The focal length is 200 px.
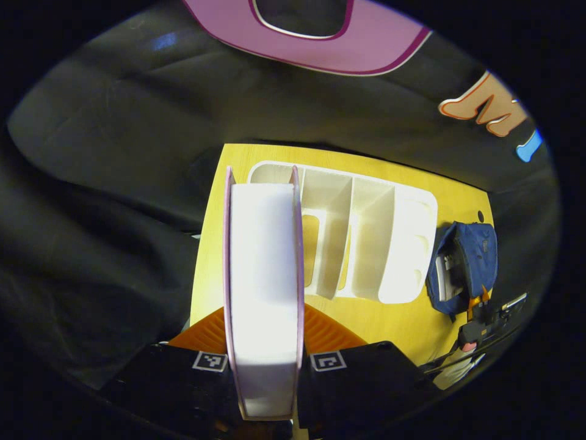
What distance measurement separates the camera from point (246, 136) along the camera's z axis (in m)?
0.460

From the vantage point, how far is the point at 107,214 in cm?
35.4

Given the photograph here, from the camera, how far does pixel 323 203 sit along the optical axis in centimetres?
42.9

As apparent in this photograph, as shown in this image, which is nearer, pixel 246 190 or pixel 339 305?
pixel 246 190

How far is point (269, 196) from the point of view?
10.9 cm

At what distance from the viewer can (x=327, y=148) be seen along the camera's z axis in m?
0.507

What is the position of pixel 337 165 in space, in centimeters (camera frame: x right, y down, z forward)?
(13.0, -17.7, 53.3)

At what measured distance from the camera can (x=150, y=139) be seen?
30.9 cm

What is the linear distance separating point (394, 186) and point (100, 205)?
0.685m

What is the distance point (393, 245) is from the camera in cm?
32.6

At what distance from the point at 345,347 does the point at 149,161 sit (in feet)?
1.720

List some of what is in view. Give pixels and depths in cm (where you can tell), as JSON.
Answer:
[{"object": "thick book", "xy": [263, 275], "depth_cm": 9.6}, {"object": "blue schoolbag", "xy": [466, 263]}, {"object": "white bookshelf", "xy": [365, 238], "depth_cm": 43.9}]

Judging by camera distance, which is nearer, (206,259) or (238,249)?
(238,249)

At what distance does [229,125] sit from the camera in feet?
1.284

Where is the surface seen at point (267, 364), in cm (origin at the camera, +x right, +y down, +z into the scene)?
(-1.1, 8.9, 7.8)

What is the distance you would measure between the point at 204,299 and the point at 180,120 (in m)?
0.489

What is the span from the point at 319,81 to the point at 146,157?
41.4 cm

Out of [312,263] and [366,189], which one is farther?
[312,263]
